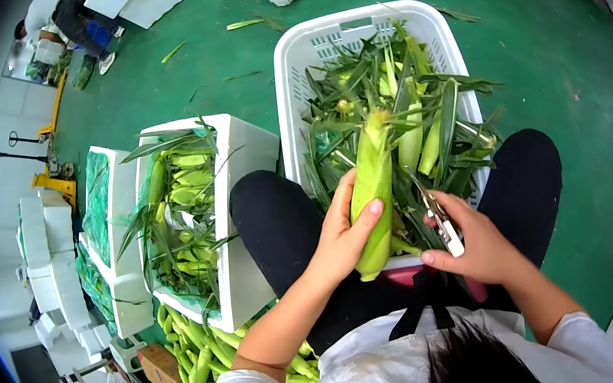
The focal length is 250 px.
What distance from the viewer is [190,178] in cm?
70.7

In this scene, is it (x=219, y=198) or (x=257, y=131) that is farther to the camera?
(x=257, y=131)

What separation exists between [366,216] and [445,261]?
104 mm

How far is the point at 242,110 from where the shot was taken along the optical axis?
91.9 centimetres

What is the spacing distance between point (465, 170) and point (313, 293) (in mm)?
360

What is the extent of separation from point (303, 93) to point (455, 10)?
706mm

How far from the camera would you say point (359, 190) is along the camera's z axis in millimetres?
273

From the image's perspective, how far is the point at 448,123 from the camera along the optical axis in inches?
15.01

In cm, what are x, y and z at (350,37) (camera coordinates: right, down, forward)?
(10.9, -41.4, 55.8)

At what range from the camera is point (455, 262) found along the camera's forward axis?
0.729 ft

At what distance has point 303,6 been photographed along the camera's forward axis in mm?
818

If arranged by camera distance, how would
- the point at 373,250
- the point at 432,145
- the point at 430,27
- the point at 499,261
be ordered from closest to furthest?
the point at 499,261
the point at 373,250
the point at 432,145
the point at 430,27

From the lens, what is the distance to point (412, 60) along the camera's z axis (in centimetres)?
49.8

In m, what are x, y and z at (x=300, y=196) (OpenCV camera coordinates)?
(-0.011, 0.010, 0.476)

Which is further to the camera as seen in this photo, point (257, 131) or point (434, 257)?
point (257, 131)

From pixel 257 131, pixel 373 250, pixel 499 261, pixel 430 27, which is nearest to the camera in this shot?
pixel 499 261

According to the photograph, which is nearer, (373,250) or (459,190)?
(373,250)

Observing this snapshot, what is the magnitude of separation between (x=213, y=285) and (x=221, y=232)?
14.7 centimetres

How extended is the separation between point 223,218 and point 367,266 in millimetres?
394

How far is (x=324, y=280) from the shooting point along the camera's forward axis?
27.7cm

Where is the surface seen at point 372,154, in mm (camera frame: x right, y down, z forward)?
(70, -39, 250)

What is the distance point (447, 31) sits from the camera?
394 millimetres

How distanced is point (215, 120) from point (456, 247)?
591 mm
